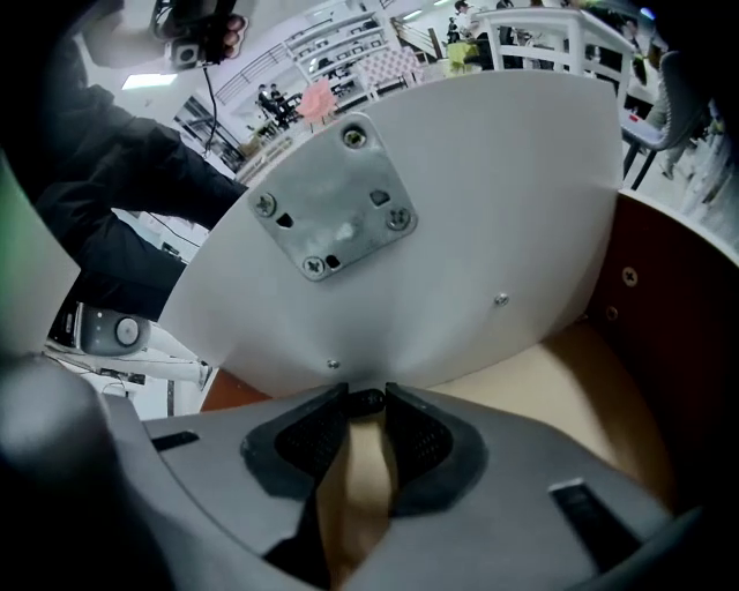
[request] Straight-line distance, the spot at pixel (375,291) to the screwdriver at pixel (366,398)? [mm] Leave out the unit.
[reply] 80
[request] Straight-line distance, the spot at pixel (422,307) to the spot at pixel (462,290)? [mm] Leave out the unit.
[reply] 18
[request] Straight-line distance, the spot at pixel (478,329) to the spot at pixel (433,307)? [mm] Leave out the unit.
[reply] 32
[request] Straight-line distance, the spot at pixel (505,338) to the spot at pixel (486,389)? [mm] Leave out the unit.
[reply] 50
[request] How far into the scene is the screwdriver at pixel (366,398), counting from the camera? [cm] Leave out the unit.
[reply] 10.5
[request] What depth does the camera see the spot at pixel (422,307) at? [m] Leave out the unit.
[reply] 0.071
